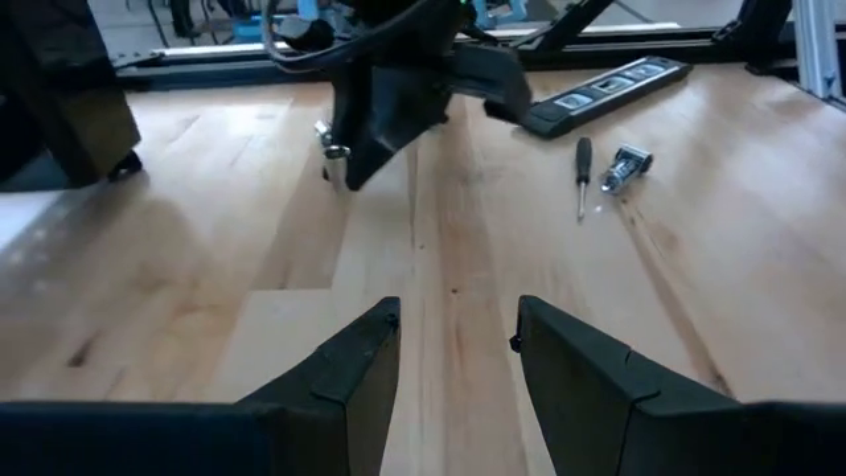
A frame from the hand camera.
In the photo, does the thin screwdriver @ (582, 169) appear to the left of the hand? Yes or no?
no
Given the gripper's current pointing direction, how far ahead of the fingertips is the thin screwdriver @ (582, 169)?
around 20.0 centimeters
